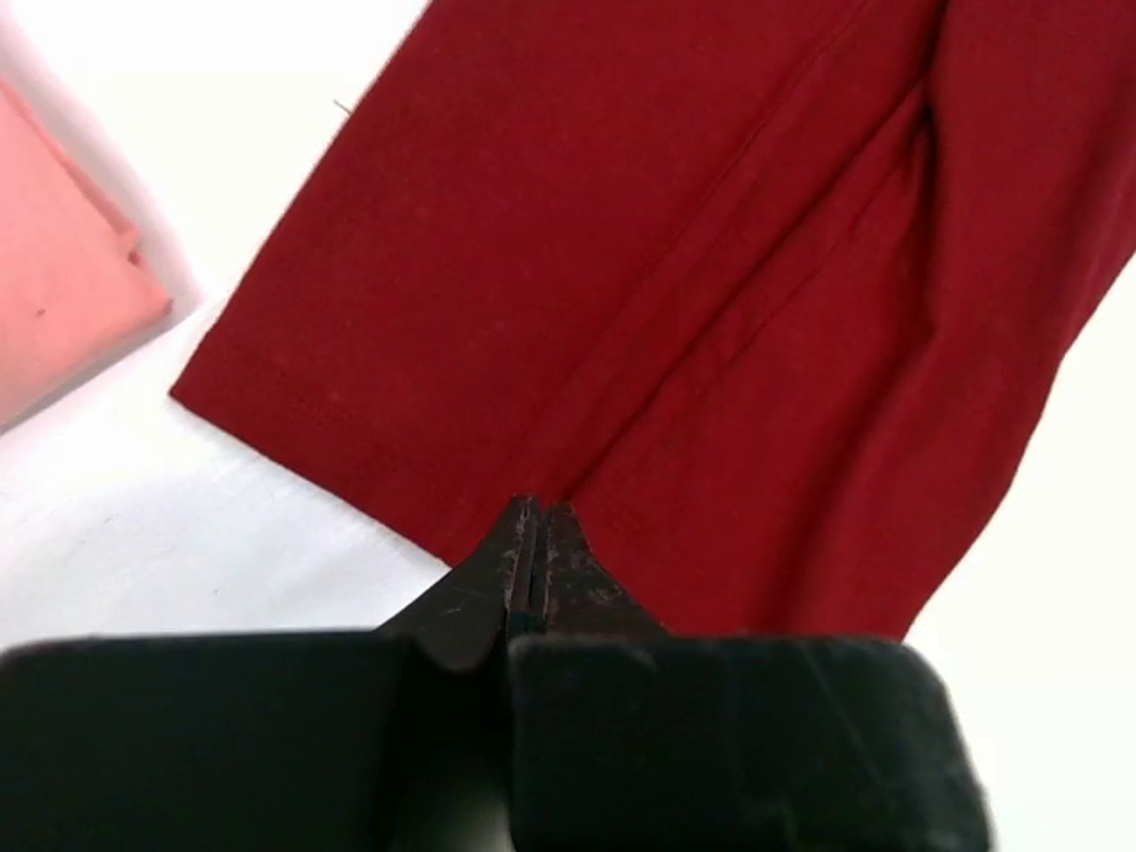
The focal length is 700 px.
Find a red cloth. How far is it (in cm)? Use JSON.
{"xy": [735, 276], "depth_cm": 22.8}
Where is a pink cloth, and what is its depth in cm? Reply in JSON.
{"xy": [80, 291], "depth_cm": 17.8}
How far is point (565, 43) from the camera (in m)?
0.207
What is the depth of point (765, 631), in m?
0.245
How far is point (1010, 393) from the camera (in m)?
0.247
